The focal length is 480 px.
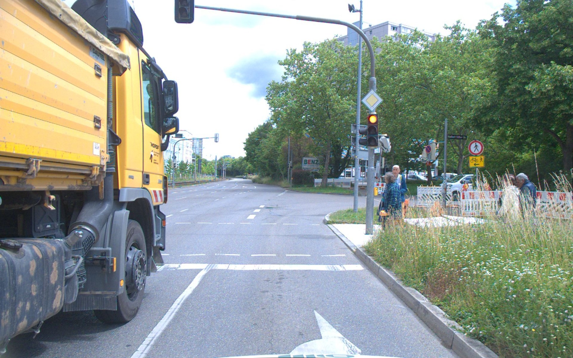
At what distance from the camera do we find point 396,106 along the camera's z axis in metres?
48.3

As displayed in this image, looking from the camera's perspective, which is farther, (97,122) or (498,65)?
(498,65)

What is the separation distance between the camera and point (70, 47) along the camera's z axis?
10.7ft

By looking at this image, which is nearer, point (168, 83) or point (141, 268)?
point (141, 268)

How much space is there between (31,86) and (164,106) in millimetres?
3293

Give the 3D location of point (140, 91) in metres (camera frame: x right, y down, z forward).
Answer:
(-1.61, -0.86, 5.17)

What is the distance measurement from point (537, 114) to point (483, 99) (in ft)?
7.76

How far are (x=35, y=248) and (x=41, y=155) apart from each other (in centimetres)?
118

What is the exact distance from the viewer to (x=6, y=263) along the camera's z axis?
2.79 m

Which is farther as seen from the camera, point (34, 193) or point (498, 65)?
point (498, 65)

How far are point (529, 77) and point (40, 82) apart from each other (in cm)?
1963

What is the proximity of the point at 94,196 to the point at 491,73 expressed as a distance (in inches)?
762

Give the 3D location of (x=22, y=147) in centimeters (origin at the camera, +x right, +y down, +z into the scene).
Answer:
(-149, -15, 268)

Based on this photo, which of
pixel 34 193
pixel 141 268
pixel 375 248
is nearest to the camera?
pixel 34 193

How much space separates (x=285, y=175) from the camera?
2639 inches

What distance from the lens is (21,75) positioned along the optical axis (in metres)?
2.65

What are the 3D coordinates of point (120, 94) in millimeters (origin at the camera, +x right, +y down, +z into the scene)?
(-1684, -768, 4750)

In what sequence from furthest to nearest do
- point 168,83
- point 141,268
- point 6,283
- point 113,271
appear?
point 168,83, point 141,268, point 113,271, point 6,283

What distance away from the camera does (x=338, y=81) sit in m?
48.3

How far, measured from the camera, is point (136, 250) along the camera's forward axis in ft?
16.7

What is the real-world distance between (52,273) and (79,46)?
154 cm

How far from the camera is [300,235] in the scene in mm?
13007

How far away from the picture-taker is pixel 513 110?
1963 centimetres
